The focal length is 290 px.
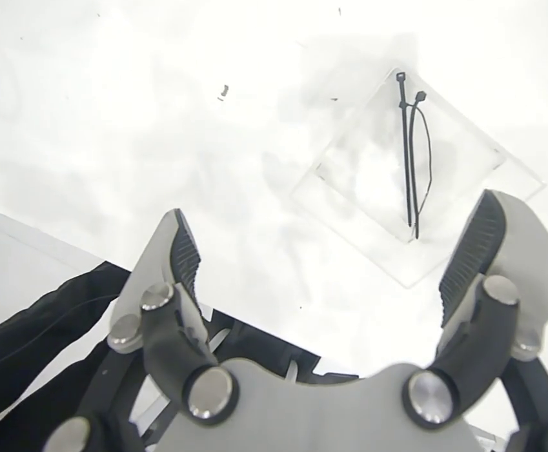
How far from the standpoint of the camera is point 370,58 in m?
0.15

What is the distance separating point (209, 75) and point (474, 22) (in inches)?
6.36

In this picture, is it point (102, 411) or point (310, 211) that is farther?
point (310, 211)

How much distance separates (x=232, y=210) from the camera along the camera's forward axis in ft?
0.79

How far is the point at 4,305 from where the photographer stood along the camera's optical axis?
2.13m

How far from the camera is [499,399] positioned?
0.23 m

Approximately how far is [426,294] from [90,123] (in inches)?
11.72

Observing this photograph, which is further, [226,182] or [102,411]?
[226,182]

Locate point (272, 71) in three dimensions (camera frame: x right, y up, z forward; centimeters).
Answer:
(-0.1, 9.9, 17.4)

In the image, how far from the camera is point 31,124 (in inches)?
10.88

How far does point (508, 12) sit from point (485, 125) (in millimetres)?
56

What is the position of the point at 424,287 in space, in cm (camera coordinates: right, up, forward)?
(11.4, -4.6, 20.7)

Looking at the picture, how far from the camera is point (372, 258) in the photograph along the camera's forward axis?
21.2 cm

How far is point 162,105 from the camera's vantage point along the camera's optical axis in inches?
8.56

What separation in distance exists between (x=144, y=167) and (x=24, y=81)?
0.12 meters

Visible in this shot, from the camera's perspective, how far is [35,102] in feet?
0.86

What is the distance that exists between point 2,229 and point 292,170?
205.7 centimetres

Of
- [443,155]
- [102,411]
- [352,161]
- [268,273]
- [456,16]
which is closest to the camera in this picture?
[102,411]

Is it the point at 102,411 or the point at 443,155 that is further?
the point at 443,155

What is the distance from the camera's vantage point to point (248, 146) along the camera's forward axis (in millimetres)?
206

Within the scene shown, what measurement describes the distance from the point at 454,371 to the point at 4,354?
0.97m

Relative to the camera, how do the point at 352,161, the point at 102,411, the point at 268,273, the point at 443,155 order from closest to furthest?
the point at 102,411 < the point at 443,155 < the point at 352,161 < the point at 268,273

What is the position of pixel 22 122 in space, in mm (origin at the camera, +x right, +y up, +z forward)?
(-212, 92, 279)
